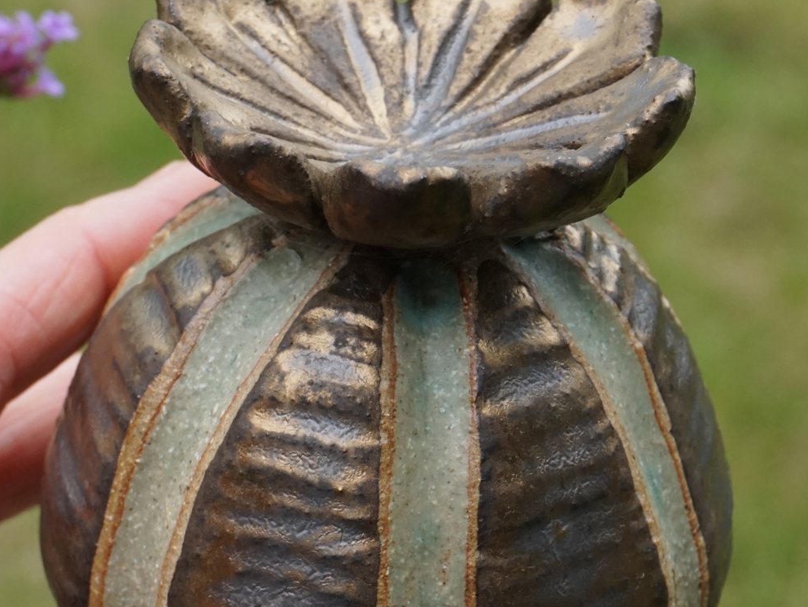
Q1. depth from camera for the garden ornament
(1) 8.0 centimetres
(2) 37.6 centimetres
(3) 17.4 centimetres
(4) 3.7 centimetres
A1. 2

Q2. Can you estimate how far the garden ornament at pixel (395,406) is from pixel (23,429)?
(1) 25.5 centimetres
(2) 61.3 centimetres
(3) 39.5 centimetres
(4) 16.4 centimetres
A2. 4

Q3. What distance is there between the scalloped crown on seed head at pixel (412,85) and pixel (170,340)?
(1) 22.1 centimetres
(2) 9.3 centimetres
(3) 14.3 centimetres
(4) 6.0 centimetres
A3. 4

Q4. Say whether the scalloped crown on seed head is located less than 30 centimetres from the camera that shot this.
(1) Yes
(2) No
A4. 2

